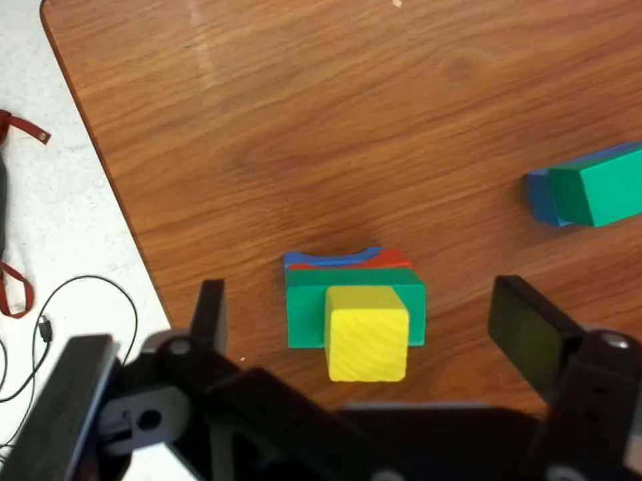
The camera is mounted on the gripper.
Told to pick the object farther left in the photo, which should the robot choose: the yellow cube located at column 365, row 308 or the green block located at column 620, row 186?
the yellow cube

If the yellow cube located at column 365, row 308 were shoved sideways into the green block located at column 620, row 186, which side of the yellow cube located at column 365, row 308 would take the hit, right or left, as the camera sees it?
right

